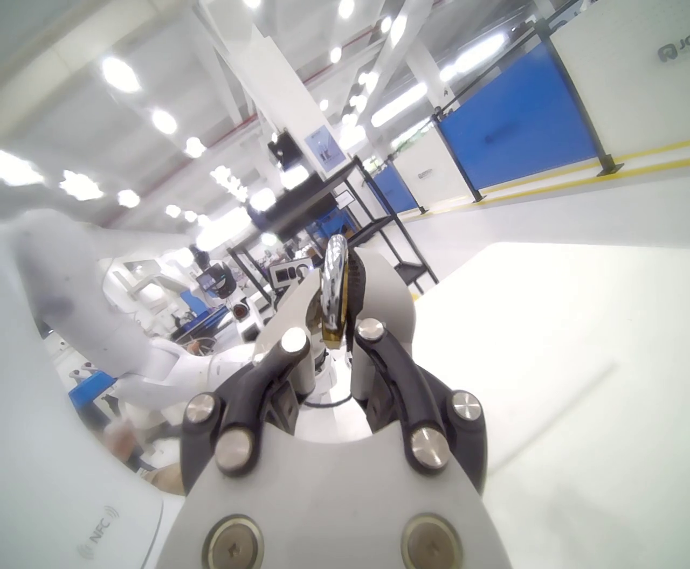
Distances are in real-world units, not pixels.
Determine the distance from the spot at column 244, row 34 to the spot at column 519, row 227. Roughly 3.57 meters.
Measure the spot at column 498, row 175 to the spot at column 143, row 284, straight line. Roughly 5.81 meters.
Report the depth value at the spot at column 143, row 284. Roughly 4.63 meters.
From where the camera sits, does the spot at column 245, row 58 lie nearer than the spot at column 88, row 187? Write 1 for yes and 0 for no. 1
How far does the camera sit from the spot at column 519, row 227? Roughly 2.08 meters.
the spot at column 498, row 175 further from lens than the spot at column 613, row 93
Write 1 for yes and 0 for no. 1
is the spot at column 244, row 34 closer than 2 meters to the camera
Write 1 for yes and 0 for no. 0
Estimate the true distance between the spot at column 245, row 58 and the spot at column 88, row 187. Roughly 3.31 meters.
